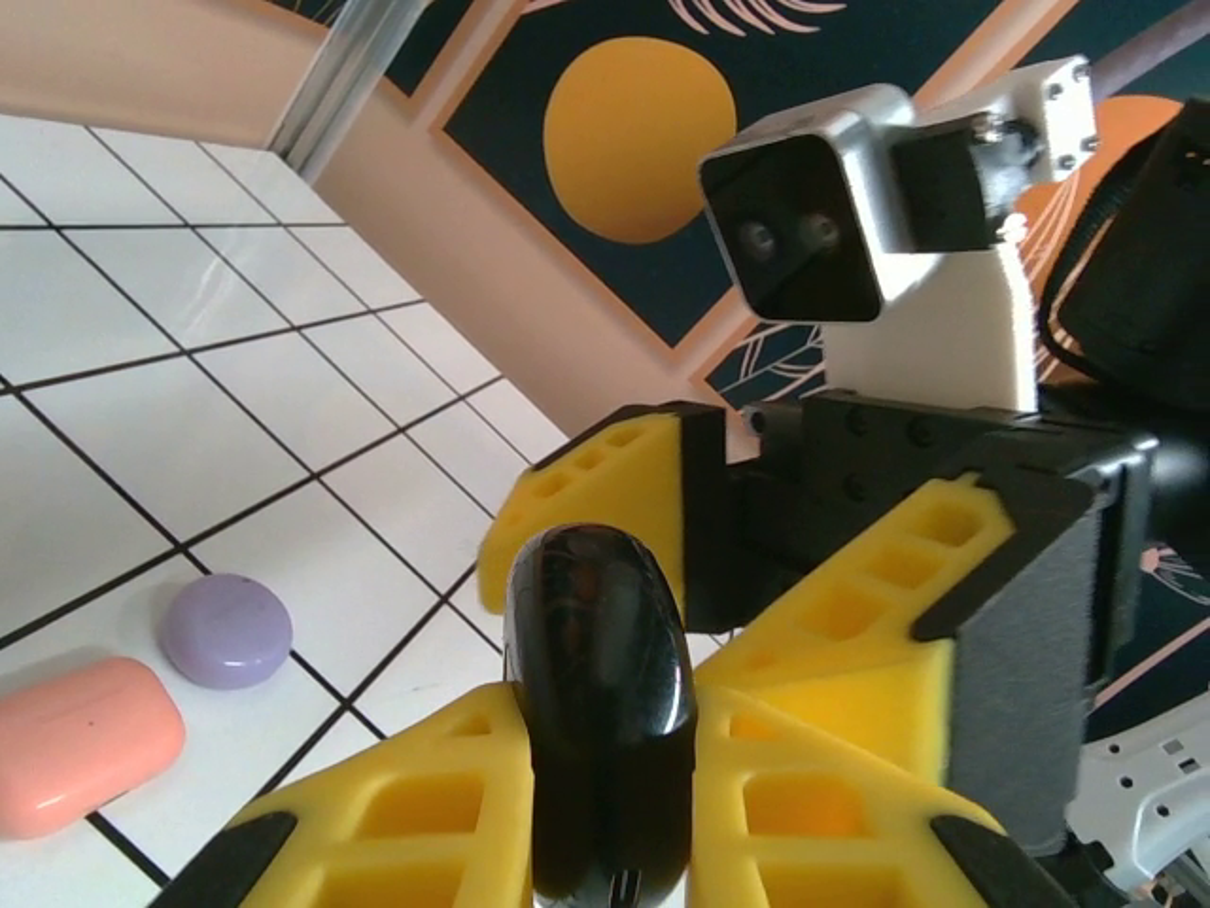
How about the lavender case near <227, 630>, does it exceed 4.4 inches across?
No

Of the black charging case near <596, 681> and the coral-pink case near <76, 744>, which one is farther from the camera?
The coral-pink case

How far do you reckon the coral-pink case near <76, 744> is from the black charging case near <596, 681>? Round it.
9 inches

